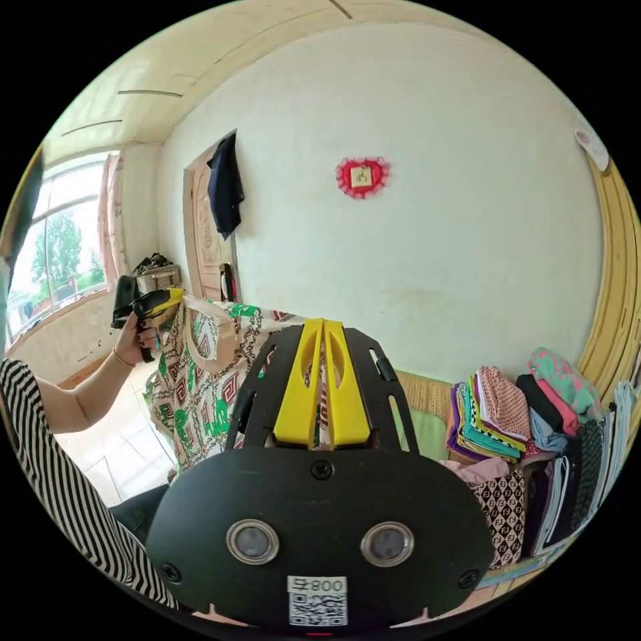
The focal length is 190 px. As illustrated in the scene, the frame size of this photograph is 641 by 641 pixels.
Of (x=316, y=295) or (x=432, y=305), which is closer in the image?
(x=432, y=305)

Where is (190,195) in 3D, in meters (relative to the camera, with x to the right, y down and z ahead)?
(-1.696, -1.652, 1.681)

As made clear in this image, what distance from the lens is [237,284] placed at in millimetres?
1573

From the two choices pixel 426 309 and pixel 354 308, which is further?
pixel 354 308

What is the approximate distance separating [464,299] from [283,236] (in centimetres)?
118.2

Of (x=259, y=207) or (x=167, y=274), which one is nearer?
(x=259, y=207)

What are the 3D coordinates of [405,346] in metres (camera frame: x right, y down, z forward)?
(0.489, 0.122, 1.045)

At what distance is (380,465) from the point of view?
0.045 meters

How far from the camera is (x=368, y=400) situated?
7.0cm

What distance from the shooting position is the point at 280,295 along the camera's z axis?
136.8cm

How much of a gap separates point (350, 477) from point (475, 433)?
85.3 centimetres

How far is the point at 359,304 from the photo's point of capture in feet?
3.601

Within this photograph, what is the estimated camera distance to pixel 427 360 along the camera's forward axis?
100.1cm

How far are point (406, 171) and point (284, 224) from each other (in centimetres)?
83.9

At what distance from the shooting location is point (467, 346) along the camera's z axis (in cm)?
85.6

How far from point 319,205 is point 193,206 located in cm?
183.6

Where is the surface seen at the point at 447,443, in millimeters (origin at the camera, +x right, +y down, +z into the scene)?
(527, 502, 599)

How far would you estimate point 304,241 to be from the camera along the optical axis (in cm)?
113.0

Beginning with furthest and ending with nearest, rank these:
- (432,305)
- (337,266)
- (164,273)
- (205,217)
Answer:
(164,273) > (205,217) > (337,266) > (432,305)

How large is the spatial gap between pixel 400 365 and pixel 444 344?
30.1cm

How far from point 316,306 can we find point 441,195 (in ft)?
3.241

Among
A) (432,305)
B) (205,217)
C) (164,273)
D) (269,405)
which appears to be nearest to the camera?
(269,405)

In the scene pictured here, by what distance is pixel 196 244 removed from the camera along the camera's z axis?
6.163ft
